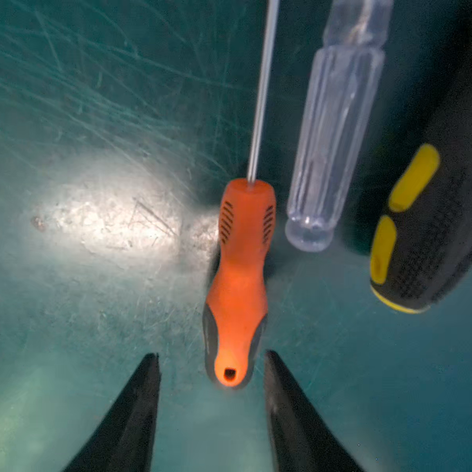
The horizontal direction the black-and-yellow screwdriver at (440, 209) must move in the image to reach the orange screwdriver at (235, 310) is left.
In this shot, the vertical image direction of the black-and-yellow screwdriver at (440, 209) with respect to the orange screwdriver at (235, 310) is up.
